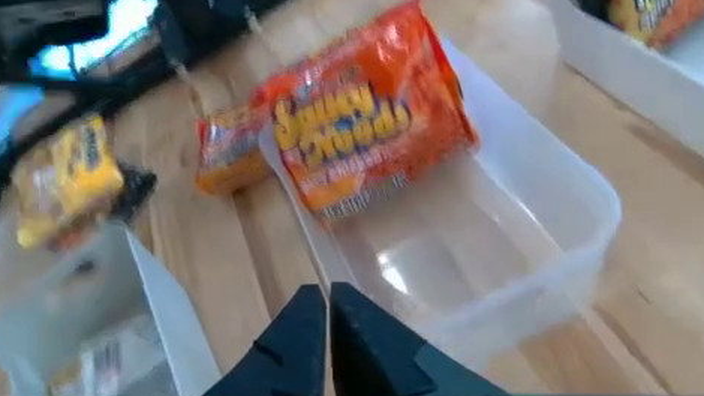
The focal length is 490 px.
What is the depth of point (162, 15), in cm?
62.4
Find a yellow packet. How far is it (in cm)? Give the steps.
Location: (68, 176)
Edges: (20, 206), (111, 152)
Apparent size = sqrt((111 - 20)^2 + (206 - 152)^2) = 106 px
Real size: about 10.2 cm
Depth = focal length * real size / apparent size = 490 * 10.2 / 106 = 47.2 cm
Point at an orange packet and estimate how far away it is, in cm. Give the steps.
Location: (370, 122)
Edges: (284, 161), (452, 68)
Apparent size = sqrt((452 - 284)^2 + (161 - 68)^2) = 192 px
Real size: about 12.2 cm
Depth = focal length * real size / apparent size = 490 * 12.2 / 192 = 31.1 cm
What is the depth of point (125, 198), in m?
0.48
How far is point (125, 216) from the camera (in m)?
0.48
